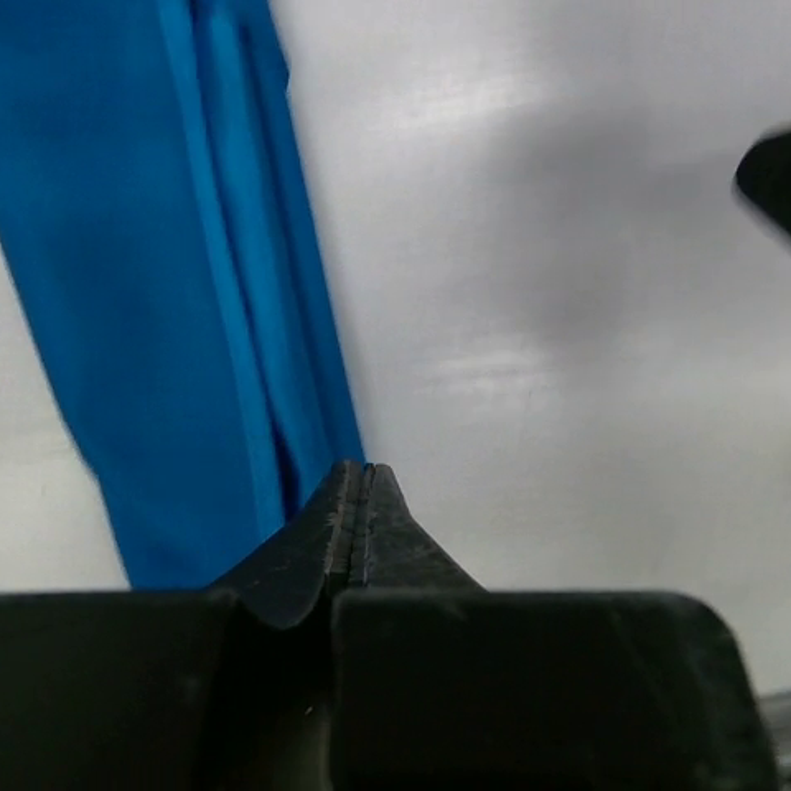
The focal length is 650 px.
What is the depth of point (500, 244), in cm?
20.5
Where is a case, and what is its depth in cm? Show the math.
Pixel: (172, 280)
Endpoints: (21, 305), (306, 197)
Size in pixels = √((306 − 21)² + (305 − 197)²) = 305 px
Actual size ≈ 9.1 cm
Distance = focal length × actual size ÷ size in pixels = 650 × 9.1 ÷ 305 = 19.4 cm
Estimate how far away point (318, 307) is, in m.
0.20
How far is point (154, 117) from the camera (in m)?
0.17
